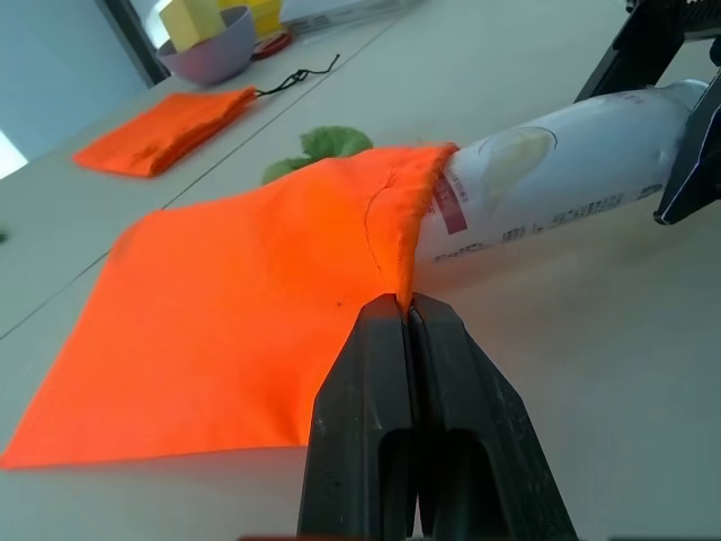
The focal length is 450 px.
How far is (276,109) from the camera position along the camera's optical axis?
420 mm

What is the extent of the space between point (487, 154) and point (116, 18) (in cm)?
94.3

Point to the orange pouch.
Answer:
(224,327)

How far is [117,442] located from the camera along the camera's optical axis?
169 mm

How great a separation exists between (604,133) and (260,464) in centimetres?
15.4

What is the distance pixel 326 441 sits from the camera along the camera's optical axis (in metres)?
0.06

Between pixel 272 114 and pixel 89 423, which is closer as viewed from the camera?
pixel 89 423

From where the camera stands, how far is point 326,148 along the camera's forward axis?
264 mm

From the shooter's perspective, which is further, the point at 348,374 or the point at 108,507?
the point at 108,507

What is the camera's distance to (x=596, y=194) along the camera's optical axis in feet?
0.47

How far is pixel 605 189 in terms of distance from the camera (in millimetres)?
142

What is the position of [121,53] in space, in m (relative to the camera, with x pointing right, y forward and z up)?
(-0.458, 0.854, 0.429)

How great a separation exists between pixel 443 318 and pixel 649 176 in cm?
10.9

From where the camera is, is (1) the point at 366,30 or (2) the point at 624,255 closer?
(2) the point at 624,255

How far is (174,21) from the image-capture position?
0.50 meters

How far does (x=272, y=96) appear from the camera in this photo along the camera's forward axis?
1.491 feet

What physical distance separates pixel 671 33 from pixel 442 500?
0.19 metres

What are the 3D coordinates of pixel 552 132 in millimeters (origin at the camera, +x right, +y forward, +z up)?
(64, 145, 47)
